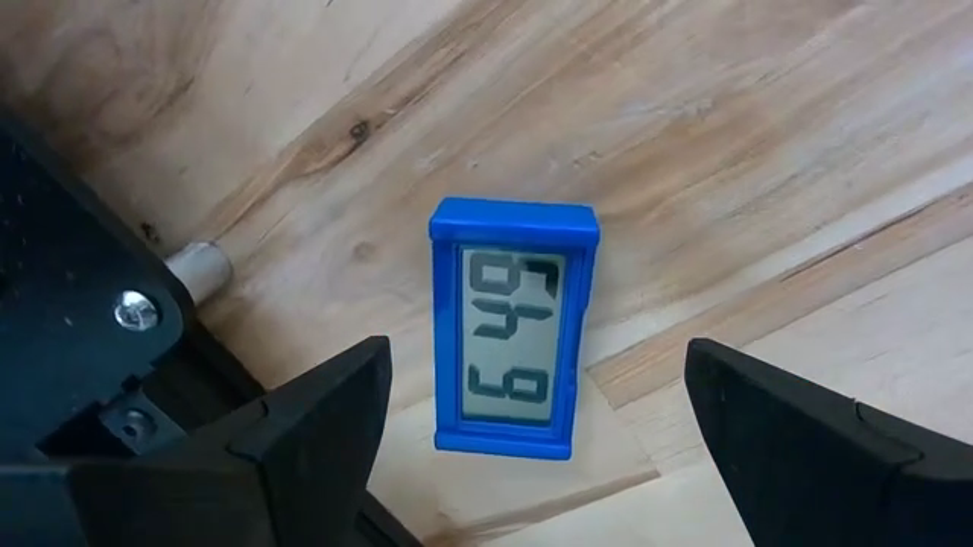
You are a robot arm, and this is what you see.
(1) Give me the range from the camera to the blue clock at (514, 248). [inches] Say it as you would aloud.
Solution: Four inches
